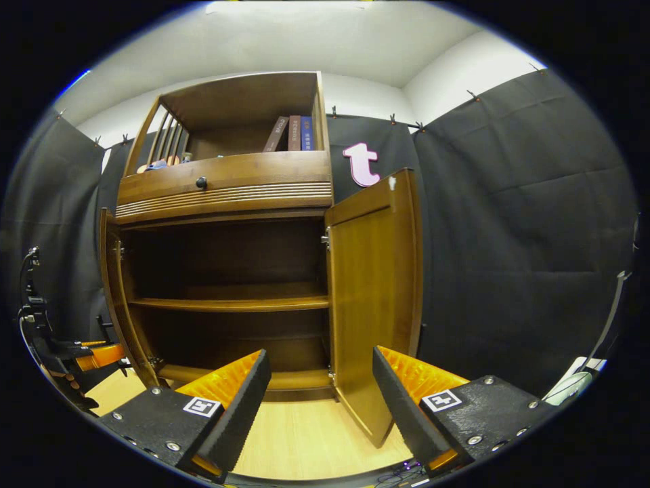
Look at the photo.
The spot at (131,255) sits 45 centimeters from the camera.
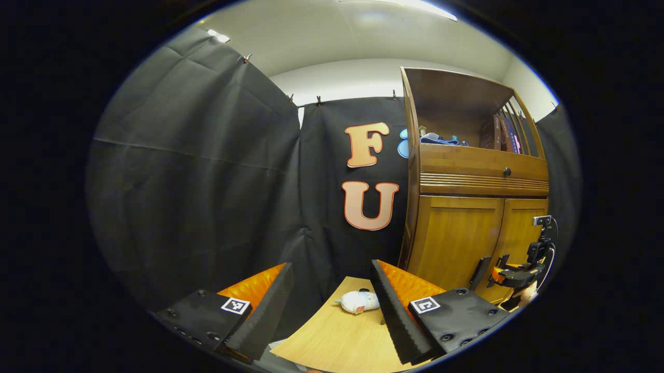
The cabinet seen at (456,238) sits 34 centimeters from the camera.
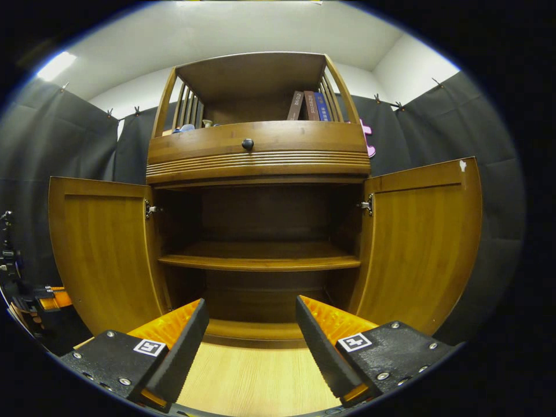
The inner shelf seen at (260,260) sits 52 centimeters from the camera.
